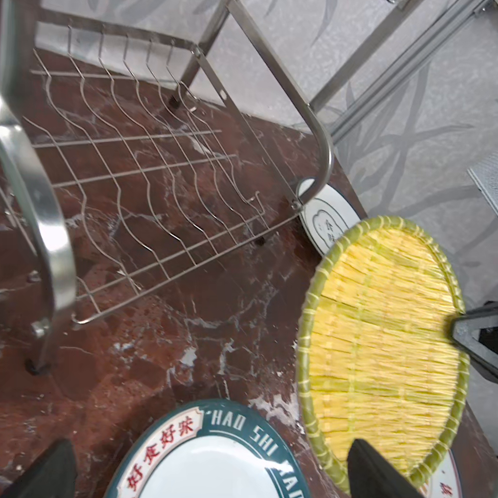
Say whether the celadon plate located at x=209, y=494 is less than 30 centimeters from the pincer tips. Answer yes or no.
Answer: Yes.
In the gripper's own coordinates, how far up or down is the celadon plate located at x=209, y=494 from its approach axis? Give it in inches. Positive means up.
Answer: -7.3
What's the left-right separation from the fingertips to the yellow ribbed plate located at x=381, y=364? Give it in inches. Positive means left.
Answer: -4.8
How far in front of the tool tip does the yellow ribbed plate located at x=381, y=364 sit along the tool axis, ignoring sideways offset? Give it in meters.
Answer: 0.118
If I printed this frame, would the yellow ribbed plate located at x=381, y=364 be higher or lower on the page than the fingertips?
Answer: Higher.
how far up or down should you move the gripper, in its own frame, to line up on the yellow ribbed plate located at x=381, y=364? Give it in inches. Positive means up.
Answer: -2.8
